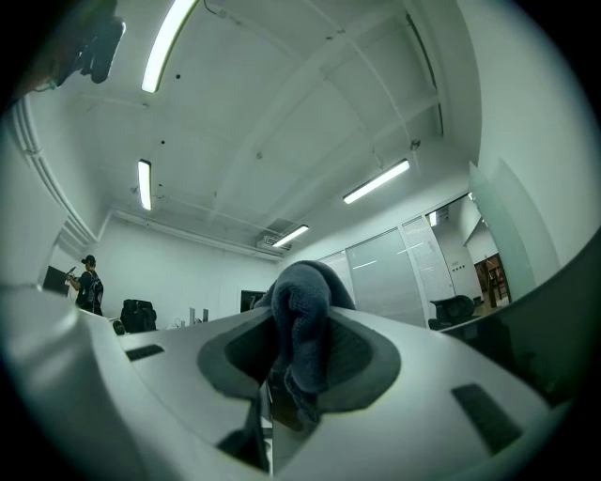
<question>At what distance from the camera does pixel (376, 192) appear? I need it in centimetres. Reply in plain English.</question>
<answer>The distance between the lens and pixel (376, 192) is 270 centimetres.</answer>
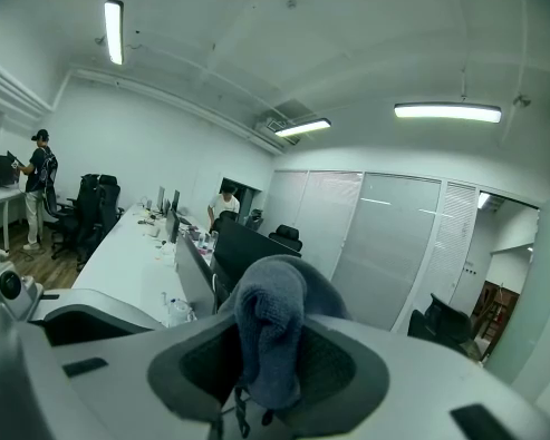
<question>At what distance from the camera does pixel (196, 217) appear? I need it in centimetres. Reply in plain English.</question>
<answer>The distance between the lens and pixel (196, 217) is 358 centimetres.</answer>
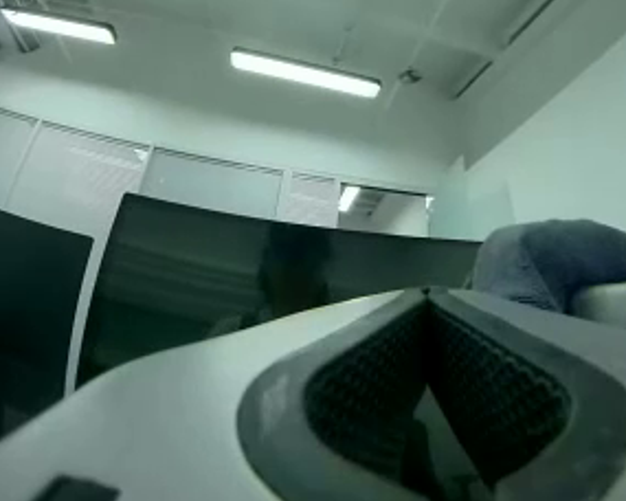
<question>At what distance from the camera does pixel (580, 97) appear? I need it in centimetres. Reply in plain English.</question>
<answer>The distance between the lens and pixel (580, 97) is 141 centimetres.</answer>
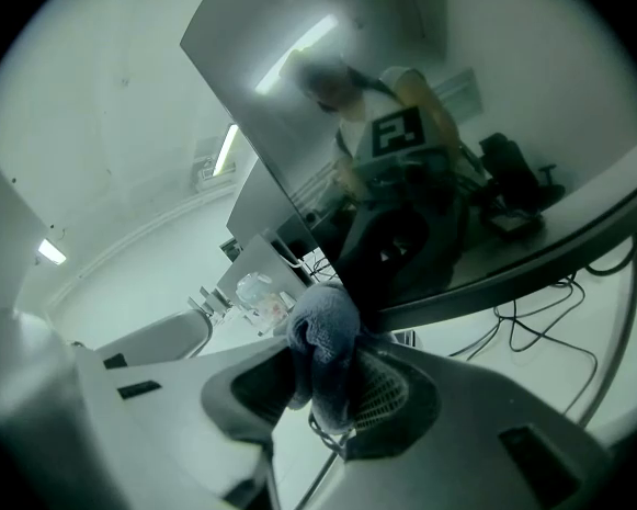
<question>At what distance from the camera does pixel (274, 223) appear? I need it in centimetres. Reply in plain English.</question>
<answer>The distance between the lens and pixel (274, 223) is 61 centimetres.</answer>
